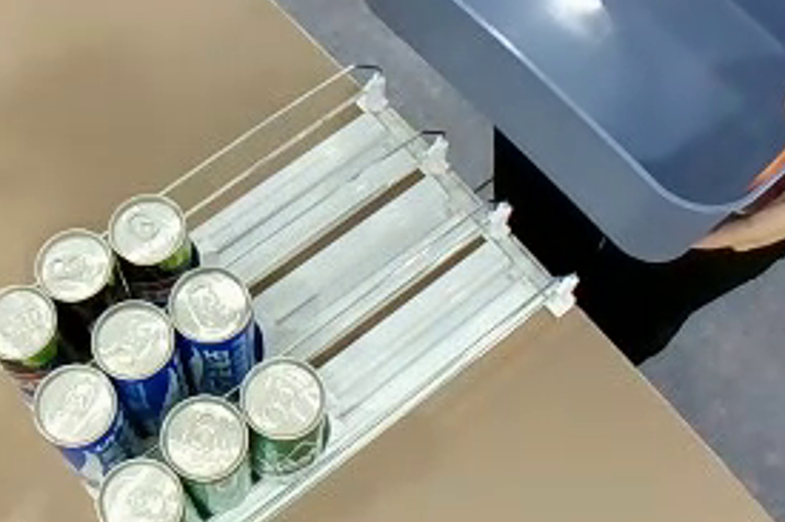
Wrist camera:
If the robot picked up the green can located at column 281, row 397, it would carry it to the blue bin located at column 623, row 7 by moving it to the right in the frame.
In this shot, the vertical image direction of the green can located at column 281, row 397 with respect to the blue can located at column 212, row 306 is down.
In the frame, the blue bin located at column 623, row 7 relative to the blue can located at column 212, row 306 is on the right.
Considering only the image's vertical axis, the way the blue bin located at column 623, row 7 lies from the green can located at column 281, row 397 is up.
